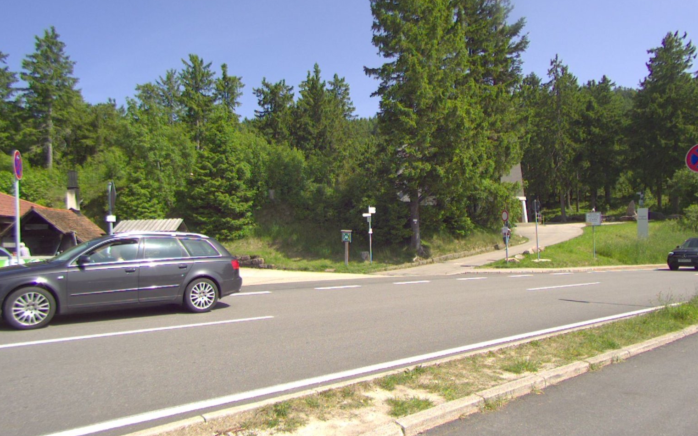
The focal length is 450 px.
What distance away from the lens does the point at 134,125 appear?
3104cm

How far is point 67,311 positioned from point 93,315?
617mm

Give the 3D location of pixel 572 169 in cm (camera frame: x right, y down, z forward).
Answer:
(3067, -630, 6336)

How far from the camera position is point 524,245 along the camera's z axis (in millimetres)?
30777

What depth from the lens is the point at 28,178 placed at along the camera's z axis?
1417 inches

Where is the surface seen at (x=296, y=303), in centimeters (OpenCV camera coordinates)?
(-106, 166, 906)

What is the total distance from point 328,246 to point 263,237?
14.6ft

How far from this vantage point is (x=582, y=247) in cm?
3015

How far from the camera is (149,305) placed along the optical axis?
8644 mm

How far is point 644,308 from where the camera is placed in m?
8.14

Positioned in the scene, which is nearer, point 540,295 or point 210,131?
point 540,295

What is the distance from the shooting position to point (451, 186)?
1075 inches

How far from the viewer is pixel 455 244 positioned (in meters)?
29.1

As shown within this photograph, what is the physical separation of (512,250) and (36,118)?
68.5 m

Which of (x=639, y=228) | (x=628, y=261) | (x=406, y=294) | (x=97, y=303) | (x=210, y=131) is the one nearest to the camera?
(x=97, y=303)

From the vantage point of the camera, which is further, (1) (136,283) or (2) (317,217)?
(2) (317,217)

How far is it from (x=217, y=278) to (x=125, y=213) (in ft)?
78.0

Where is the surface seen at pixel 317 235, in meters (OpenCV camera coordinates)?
(-2.07, 1.09, 29.15)

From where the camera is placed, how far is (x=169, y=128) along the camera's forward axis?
33110 millimetres

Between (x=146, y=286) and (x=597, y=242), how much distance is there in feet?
98.3

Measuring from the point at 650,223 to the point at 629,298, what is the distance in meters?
37.1

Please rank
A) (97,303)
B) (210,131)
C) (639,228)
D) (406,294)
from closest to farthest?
1. (97,303)
2. (406,294)
3. (210,131)
4. (639,228)

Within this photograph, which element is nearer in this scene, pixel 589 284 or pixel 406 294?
pixel 406 294
